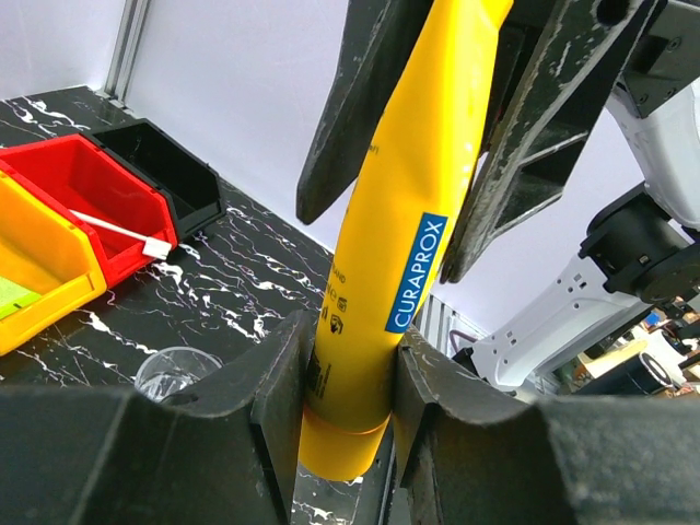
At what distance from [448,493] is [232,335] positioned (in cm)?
52.3

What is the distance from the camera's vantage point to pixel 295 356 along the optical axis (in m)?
0.113

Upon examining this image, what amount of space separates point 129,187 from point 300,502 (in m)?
0.433

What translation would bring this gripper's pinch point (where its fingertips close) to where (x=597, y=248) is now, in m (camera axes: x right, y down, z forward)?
(0.256, -0.038, 0.288)

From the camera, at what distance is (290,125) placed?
785mm

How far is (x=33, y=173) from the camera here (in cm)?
50.6

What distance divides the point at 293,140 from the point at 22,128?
1.354 ft

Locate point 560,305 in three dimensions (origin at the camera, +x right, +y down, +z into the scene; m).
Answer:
(0.228, 0.043, 0.464)

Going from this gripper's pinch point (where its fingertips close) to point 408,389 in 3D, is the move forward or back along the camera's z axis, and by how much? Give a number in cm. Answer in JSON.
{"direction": "back", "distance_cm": 5.1}

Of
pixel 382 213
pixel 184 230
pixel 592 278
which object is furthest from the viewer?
pixel 184 230

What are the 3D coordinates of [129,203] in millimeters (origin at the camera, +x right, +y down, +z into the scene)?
(-291, -82, 556)

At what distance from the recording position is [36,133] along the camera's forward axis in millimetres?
609

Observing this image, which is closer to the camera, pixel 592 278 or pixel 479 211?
pixel 479 211

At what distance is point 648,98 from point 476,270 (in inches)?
24.34

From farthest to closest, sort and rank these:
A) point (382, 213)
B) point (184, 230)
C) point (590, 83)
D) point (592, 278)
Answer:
point (184, 230) → point (592, 278) → point (590, 83) → point (382, 213)

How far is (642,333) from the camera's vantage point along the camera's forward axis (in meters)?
0.964

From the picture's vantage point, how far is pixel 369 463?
0.137 meters

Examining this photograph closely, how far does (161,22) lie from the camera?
739 mm

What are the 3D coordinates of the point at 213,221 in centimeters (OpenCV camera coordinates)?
(-20.9, -6.8, 64.7)

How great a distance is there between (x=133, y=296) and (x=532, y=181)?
0.493 m

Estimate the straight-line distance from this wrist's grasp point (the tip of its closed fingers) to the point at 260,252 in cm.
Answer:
57.3

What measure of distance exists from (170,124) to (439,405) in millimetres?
902

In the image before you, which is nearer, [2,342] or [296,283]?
[2,342]

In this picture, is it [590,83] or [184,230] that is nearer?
[590,83]

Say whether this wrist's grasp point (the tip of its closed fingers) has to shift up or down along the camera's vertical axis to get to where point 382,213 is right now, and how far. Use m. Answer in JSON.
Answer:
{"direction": "up", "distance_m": 0.032}

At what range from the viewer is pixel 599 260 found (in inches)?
17.21

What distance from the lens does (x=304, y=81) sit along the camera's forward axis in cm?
74.0
